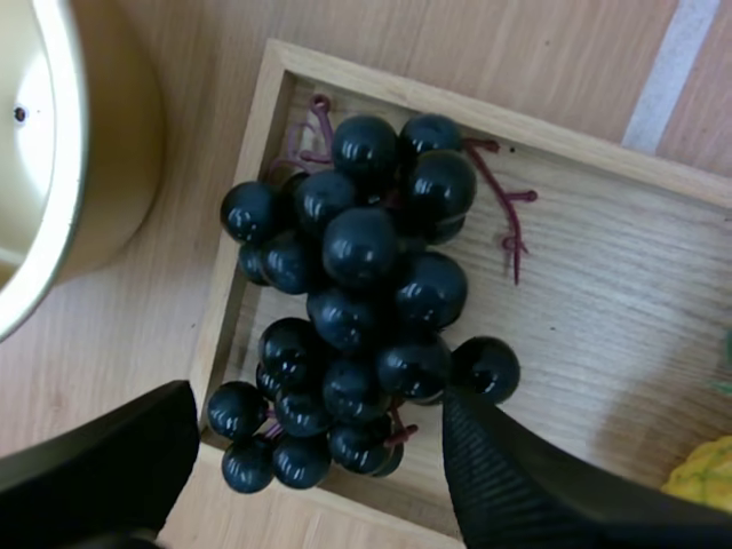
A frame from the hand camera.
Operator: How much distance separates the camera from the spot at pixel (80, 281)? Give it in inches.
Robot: 7.9 in, roughly.
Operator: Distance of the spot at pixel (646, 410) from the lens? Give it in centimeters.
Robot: That's 16.5 cm.
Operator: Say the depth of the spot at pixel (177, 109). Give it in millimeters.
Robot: The camera is 179 mm from the spot at pixel (177, 109).
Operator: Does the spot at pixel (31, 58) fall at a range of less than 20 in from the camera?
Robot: yes
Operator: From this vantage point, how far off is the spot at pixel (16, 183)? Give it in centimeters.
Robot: I'd say 19.2 cm.
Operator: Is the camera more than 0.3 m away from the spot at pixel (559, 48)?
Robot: no
